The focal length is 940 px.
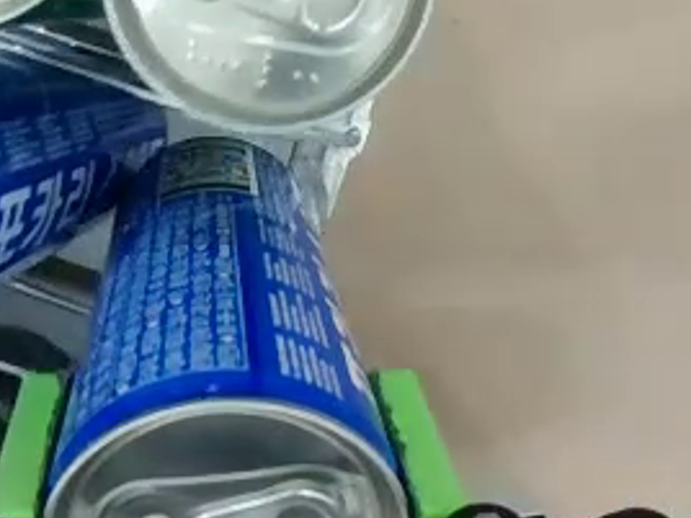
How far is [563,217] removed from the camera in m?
0.294

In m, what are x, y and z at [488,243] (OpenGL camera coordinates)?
(0.046, 0.004, -0.296)

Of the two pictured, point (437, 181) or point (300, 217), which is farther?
point (437, 181)

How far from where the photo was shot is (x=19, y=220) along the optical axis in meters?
0.167

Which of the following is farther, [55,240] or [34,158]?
[55,240]

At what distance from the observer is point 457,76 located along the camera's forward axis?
28.1 centimetres

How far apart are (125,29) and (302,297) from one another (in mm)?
50

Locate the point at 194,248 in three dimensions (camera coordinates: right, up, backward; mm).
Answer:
(-25, 2, -152)

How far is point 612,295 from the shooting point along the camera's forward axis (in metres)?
0.301

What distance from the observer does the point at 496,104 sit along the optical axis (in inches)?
11.17

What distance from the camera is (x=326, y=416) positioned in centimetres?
11.2

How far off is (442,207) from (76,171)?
13.5cm

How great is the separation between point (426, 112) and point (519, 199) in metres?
0.041

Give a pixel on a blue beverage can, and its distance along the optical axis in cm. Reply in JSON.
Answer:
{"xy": [217, 356], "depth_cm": 11.8}

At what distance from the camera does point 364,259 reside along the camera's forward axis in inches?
11.69

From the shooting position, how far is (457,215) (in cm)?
29.3

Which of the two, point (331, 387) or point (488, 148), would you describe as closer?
point (331, 387)
